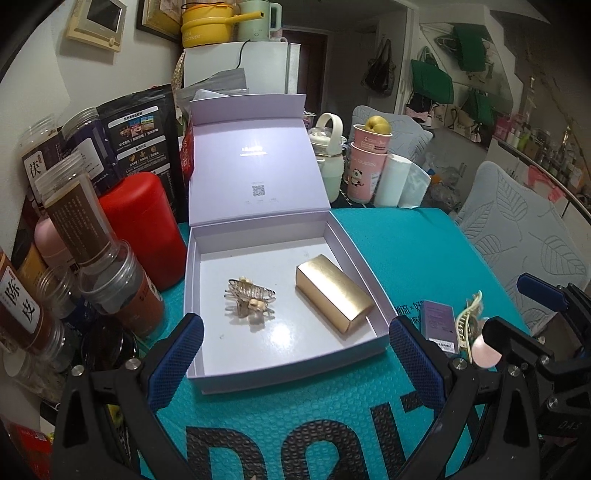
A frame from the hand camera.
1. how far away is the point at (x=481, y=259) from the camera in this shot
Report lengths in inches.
14.6 in
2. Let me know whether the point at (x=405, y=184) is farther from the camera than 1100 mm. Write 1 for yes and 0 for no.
0
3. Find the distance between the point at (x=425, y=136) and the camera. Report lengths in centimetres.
50.8 cm
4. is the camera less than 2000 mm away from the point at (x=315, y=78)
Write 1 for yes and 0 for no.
0
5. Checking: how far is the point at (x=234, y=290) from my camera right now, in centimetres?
24.7 cm
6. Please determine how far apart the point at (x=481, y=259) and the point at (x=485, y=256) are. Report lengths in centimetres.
9.0 cm
